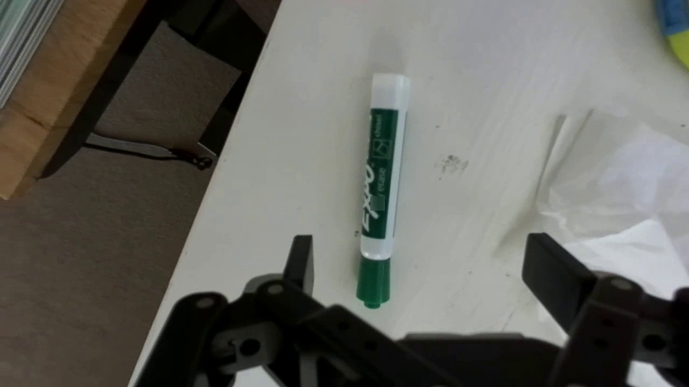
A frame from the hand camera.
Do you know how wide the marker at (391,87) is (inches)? 0.7 inches
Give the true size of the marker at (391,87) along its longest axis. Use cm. 11.9 centimetres
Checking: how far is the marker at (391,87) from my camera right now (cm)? 18.7 centimetres
